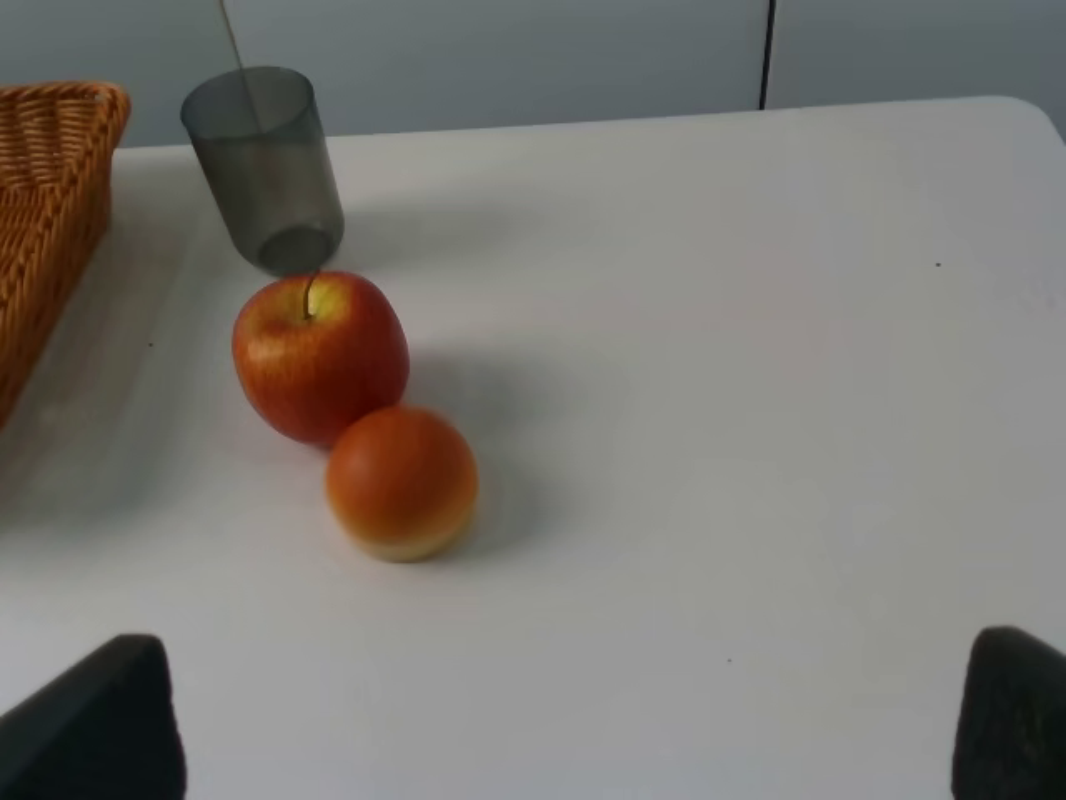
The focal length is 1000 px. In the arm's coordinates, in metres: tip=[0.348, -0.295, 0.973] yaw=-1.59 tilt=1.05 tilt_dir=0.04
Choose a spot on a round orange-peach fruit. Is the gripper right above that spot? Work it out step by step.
Round orange-peach fruit: pixel (402, 484)
Where the gripper would land: below the image
Error right in the image ~ -0.079 m
Error up in the image ~ 0.177 m
Image right, in the arm's axes = (cos(yaw), sin(yaw)) = (cos(-1.59), sin(-1.59)) = (-0.019, -1.000)
Image up, in the arm's axes = (-sin(yaw), cos(yaw)) = (1.000, -0.019)
Move = error right * image right + error up * image up = -0.079 * (-0.019, -1.000) + 0.177 * (1.000, -0.019) = (0.179, 0.076) m
Goal = tip + move = (0.348, -0.295) + (0.179, 0.076) = (0.527, -0.219) m
Distance to move = sqrt(0.179**2 + 0.076**2) = 0.194 m
Lined up (within 0.02 m)? 0.194 >= 0.02, so no
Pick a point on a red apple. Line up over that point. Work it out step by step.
Red apple: pixel (320, 354)
Where the gripper would land: below the image
Error right in the image ~ -0.116 m
Error up in the image ~ 0.236 m
Image right, in the arm's axes = (cos(yaw), sin(yaw)) = (cos(-1.59), sin(-1.59)) = (-0.019, -1.000)
Image up, in the arm's axes = (-sin(yaw), cos(yaw)) = (1.000, -0.019)
Move = error right * image right + error up * image up = -0.116 * (-0.019, -1.000) + 0.236 * (1.000, -0.019) = (0.238, 0.112) m
Goal = tip + move = (0.348, -0.295) + (0.238, 0.112) = (0.586, -0.183) m
Distance to move = sqrt(0.238**2 + 0.112**2) = 0.263 m
Already lined up (within 0.02 m)? 0.263 >= 0.02, so no
